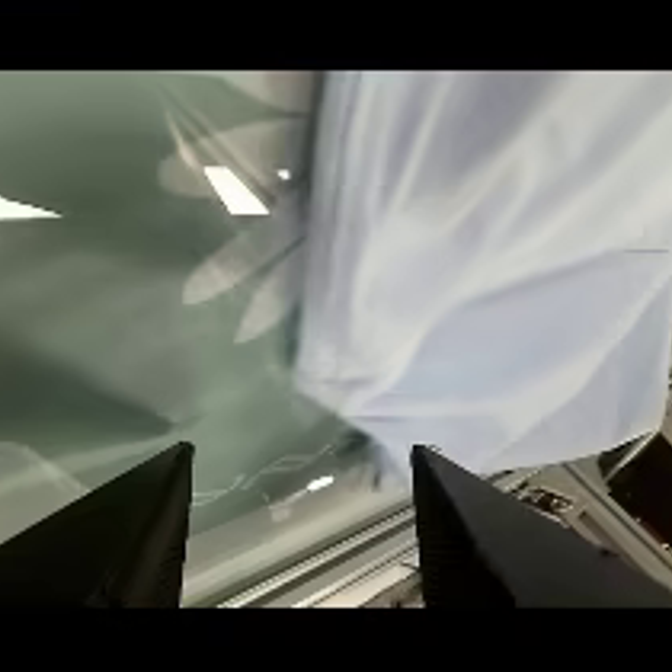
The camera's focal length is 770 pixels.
Operator: Which object lies further away from the lens, pixel (x=62, y=305) or pixel (x=4, y=190)?
Robot: Pixel (x=62, y=305)
Operator: Which object lies further away from the lens, pixel (x=315, y=216) or pixel (x=664, y=257)?
Robot: Pixel (x=664, y=257)
Operator: Which object lies further away from the lens, pixel (x=404, y=264) or pixel (x=267, y=100)?
Robot: Pixel (x=404, y=264)
Operator: Estimate the camera's range to pixel (x=344, y=465). [meters]
Robot: 0.264 metres
